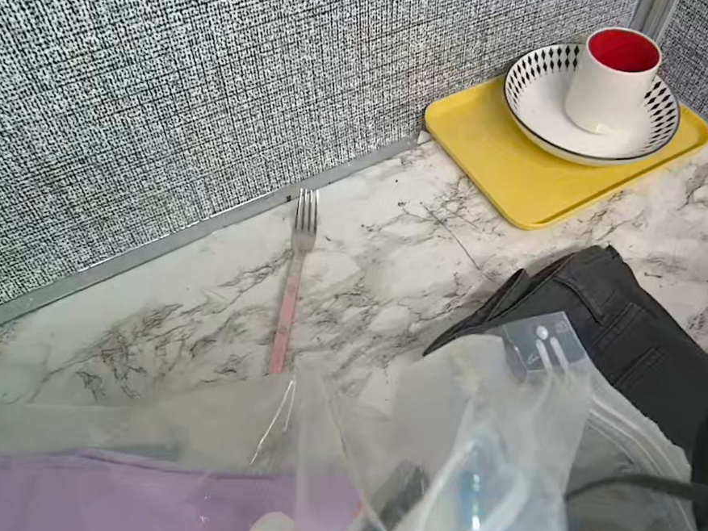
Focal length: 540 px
The surface at <289, 376> sits nineteen inches from the camera.
Looking at the surface at <53, 367> and the fork near <299, 248>, what sits nearer the lens is the surface at <53, 367>.
Taking depth into account, the surface at <98, 26> and the fork near <299, 248> are ten inches apart.
As far as I can tell, the surface at <98, 26> is eighteen inches from the camera.
The distance separating the surface at <53, 367> and the surface at <202, 236> is roughly seven inches.
From the camera's viewpoint, the closer of the surface at <278, 16> and the surface at <383, 60> is the surface at <278, 16>.
The estimated distance from the surface at <289, 376> to the surface at <422, 322> is five inches.
Relative to the camera, the surface at <422, 322> sits at a depth of twenty inches.
